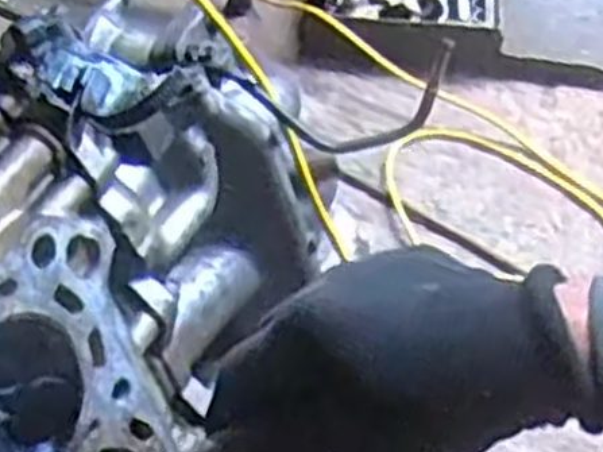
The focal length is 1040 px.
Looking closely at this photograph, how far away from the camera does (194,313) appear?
540 mm

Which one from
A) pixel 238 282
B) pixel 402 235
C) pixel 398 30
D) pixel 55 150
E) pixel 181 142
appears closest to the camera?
pixel 55 150

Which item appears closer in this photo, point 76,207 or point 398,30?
point 76,207

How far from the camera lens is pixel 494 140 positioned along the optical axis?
1024 millimetres

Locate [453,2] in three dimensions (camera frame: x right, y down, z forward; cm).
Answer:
(16.1, -23.7, 109.3)

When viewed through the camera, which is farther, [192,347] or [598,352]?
[192,347]

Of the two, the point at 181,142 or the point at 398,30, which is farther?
the point at 398,30

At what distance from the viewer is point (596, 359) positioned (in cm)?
36.2

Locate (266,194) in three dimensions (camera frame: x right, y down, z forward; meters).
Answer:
(-0.019, -0.017, 0.567)

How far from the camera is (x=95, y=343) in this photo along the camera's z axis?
1.447 ft

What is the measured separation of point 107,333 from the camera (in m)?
0.446

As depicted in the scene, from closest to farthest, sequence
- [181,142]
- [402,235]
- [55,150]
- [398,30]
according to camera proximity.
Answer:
[55,150], [181,142], [402,235], [398,30]

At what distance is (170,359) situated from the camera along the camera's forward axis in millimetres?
522

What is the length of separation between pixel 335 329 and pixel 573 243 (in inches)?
23.66

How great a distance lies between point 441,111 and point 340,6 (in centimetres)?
16.0

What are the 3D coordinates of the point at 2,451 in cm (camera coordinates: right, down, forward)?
(-11.7, 8.8, 41.1)

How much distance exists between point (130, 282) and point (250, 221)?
0.361 ft

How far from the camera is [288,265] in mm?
580

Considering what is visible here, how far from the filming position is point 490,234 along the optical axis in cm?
95.2

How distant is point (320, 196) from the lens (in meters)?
0.600

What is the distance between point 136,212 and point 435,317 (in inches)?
5.75

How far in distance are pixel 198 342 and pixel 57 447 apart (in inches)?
4.84

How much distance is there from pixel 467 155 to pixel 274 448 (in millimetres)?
632
